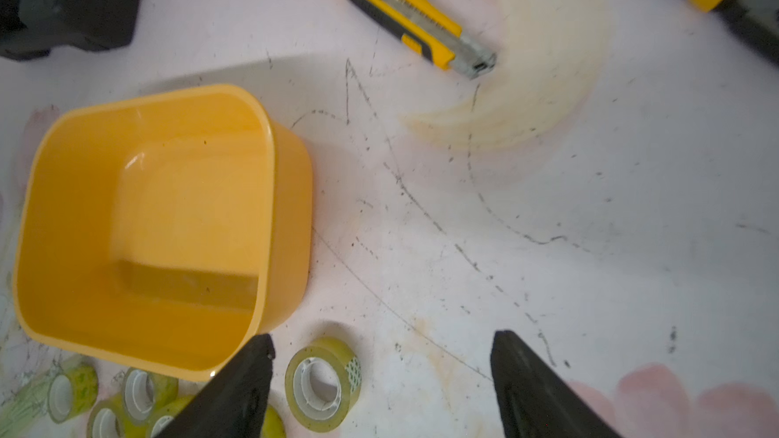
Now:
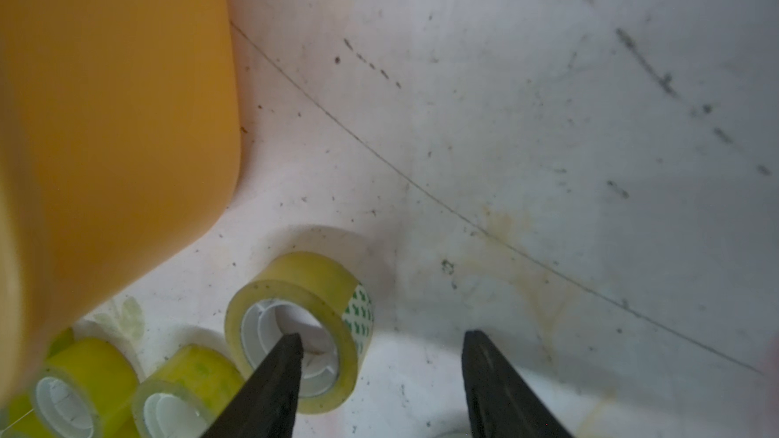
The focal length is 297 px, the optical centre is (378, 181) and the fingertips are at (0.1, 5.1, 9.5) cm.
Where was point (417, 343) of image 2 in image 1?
[383, 395]
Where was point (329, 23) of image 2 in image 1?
[351, 230]
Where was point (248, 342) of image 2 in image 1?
[297, 393]
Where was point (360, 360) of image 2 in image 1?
[351, 397]
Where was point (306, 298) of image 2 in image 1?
[328, 356]
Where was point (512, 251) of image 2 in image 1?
[426, 339]
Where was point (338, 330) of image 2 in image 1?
[342, 374]
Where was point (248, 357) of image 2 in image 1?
[298, 403]
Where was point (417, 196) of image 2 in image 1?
[383, 308]
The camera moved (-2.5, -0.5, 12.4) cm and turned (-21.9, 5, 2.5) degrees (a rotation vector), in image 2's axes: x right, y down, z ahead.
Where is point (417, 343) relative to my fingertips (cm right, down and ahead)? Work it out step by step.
Match in image 1: (383, 395)
Lens distortion: small, but non-square pixels can throw off triangulation
Estimated depth ≈ 10.6 cm
Right of the camera ≈ 1.4 cm
Down from the camera ≈ 5.4 cm
Offset = (right, down, depth) - fingertips = (1.4, 5.4, 10.6) - (0.1, 5.1, 9.5) = (1.3, 0.3, 1.1) cm
Would closing now pinch that exact spot? maybe
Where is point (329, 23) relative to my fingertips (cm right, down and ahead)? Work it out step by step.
Match in image 1: (351, 230)
Lens distortion: small, but non-square pixels can throw off triangulation
Estimated depth ≈ 8.8 cm
Right of the camera ≈ -1.4 cm
Down from the camera ≈ -4.4 cm
Offset = (right, down, depth) - fingertips = (-1.4, -4.4, 8.8) - (0.1, 5.1, 9.5) = (-1.5, -9.5, -0.7) cm
Would closing now pinch that exact spot? no
